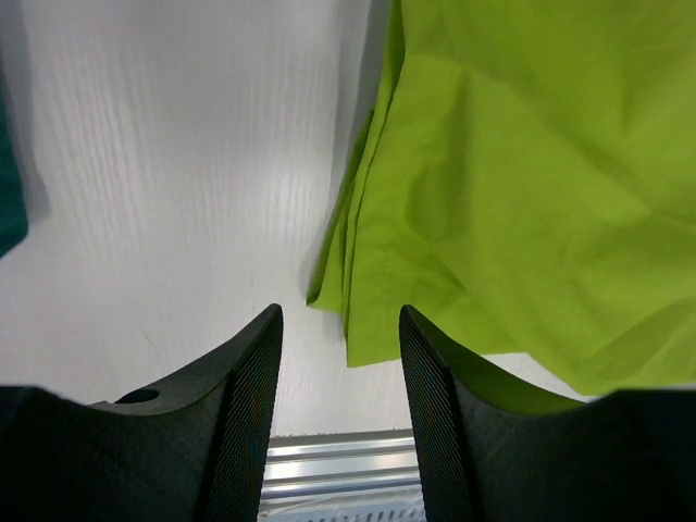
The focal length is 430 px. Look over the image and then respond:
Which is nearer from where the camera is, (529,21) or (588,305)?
(529,21)

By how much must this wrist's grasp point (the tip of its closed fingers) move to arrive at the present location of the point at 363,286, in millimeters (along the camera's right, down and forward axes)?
(11, -6, 85)

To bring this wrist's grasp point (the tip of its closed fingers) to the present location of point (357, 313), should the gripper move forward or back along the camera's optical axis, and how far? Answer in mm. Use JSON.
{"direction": "forward", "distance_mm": 94}

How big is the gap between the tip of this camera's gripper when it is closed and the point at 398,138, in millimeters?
97

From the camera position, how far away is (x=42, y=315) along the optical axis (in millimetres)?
236

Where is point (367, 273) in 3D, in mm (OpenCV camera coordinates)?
(10, 5, 230)

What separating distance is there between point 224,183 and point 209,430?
16.5 centimetres

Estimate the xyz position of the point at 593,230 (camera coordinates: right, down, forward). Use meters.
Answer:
(0.131, -0.018, 0.228)

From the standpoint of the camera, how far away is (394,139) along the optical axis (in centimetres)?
20.2

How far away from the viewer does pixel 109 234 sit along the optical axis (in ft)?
0.72

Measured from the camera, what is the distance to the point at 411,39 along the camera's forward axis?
7.25 inches

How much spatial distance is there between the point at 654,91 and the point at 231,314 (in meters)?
0.25

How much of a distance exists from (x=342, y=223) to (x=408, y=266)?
0.04 metres

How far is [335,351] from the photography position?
28.7cm

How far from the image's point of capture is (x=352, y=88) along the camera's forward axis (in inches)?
7.96

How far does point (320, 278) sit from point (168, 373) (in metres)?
0.12

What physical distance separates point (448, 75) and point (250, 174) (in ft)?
0.34

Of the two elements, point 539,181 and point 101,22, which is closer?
point 101,22

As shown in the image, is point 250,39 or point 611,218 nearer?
point 250,39

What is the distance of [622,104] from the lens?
209 mm

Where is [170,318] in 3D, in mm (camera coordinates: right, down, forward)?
(-105, 32, 251)

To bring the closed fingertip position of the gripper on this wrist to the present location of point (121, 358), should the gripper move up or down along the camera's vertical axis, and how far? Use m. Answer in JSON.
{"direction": "down", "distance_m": 0.040}

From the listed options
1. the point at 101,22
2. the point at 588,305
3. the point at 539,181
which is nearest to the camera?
the point at 101,22

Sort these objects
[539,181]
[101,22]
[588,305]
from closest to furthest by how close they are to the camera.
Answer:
[101,22] → [539,181] → [588,305]

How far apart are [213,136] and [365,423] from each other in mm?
238

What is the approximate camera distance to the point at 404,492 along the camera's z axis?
0.39 m

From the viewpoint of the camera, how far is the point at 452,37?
187 mm
